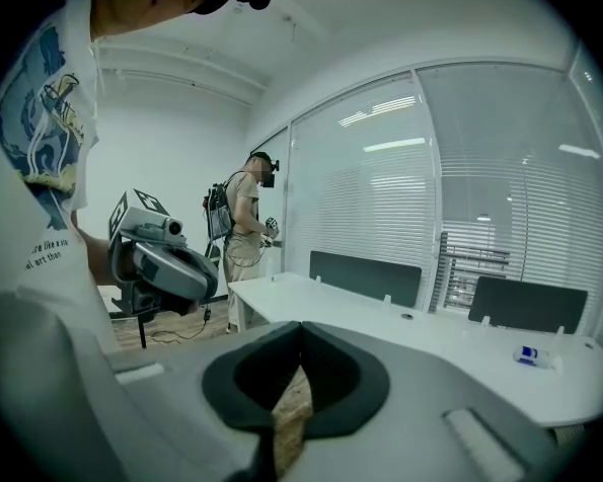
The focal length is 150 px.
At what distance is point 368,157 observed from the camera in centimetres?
90.0

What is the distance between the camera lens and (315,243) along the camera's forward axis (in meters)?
1.22

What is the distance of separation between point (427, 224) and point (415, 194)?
17.6 centimetres

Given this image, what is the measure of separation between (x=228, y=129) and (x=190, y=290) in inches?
115.53

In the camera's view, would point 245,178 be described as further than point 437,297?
Yes

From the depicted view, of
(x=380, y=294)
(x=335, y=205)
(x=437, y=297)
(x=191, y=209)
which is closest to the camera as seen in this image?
(x=437, y=297)

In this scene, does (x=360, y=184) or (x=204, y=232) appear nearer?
(x=360, y=184)

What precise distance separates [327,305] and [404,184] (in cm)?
81.5

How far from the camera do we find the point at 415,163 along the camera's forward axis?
27.52 inches

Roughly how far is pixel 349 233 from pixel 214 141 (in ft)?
8.01

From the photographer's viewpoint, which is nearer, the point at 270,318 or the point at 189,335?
the point at 270,318

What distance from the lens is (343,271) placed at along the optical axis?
3.325ft

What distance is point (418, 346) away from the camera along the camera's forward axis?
416 millimetres

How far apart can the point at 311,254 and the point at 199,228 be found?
169.0 cm

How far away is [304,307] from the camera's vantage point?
76.5cm

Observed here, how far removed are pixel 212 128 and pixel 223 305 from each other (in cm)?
277.6

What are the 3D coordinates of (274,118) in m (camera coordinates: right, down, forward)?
(-0.367, -1.636, 1.723)

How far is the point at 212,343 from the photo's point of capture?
0.194 ft

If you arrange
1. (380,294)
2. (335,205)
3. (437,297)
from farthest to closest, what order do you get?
(335,205)
(380,294)
(437,297)

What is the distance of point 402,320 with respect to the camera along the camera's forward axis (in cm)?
60.2

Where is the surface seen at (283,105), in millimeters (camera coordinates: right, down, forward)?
(-237, -1749, 1599)

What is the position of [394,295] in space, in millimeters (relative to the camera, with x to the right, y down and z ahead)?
(533, 308, 761)

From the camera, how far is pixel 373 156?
876 mm
